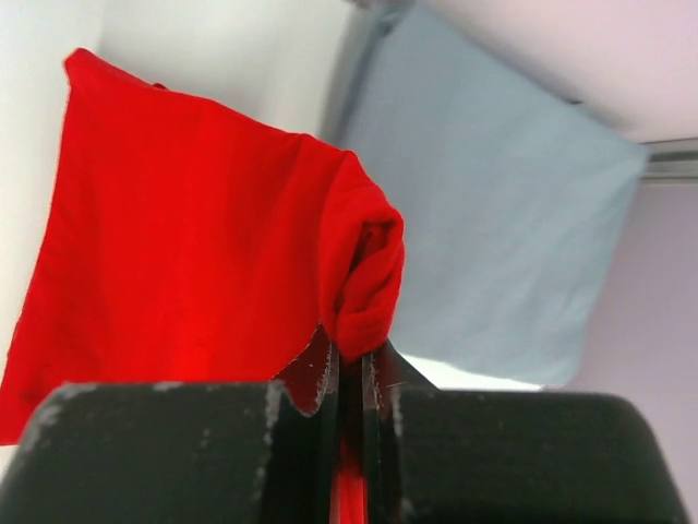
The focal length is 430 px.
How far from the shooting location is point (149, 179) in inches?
8.61

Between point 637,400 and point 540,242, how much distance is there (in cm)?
16.9

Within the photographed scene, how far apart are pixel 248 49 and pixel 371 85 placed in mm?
82

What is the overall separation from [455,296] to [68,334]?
25.6 centimetres

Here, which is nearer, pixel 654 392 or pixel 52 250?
pixel 52 250

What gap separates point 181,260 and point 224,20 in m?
0.15

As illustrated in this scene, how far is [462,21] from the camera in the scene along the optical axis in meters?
0.28

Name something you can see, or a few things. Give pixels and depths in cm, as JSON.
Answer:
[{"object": "blue shirt", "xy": [491, 218], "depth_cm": 32.3}]

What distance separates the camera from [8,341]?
0.802 feet

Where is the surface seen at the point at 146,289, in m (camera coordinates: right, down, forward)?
(-0.112, 0.013, 0.230)

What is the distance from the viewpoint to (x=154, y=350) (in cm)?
23.7

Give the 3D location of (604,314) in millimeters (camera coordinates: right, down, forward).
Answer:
(243, 48, 410)

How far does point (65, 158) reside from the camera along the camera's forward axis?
220 mm

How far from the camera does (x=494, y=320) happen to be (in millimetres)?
352

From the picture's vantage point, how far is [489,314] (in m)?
0.35

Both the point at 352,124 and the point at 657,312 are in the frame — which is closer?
the point at 352,124

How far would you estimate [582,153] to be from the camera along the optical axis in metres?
0.34

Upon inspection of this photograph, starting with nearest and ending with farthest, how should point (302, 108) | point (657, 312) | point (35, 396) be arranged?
point (35, 396) → point (302, 108) → point (657, 312)
